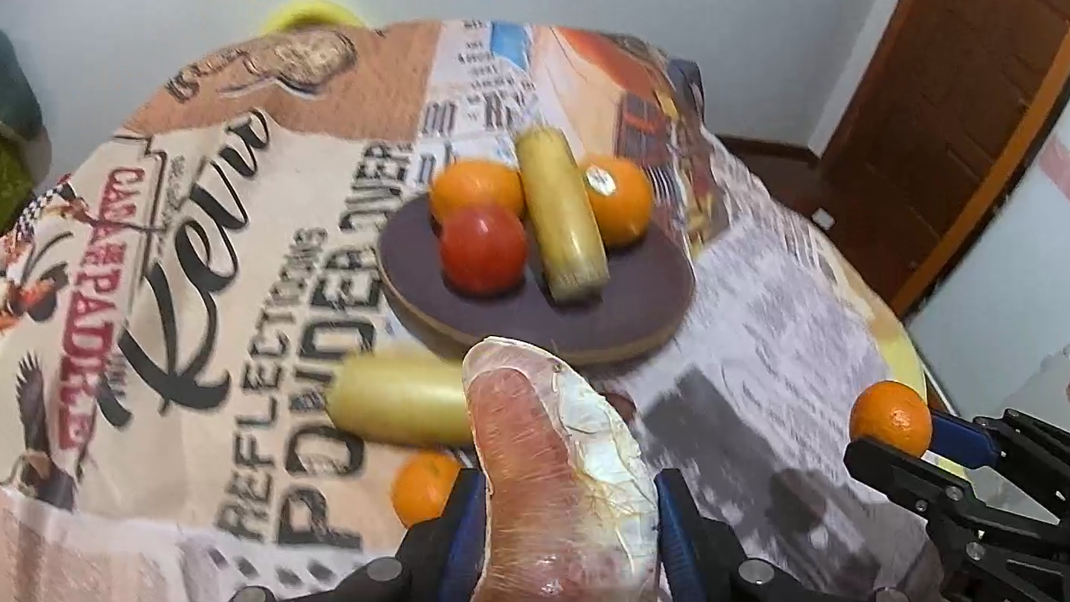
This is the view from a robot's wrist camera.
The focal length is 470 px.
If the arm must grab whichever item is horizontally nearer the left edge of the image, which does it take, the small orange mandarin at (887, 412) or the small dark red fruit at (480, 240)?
the small dark red fruit
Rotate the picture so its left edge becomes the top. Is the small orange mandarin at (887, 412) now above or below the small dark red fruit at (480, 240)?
below
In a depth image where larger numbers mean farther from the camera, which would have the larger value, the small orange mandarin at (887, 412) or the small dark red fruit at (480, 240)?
the small dark red fruit
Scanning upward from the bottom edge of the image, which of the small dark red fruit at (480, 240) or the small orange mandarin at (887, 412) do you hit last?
the small dark red fruit
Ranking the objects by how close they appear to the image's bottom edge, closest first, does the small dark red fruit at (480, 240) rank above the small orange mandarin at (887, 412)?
no
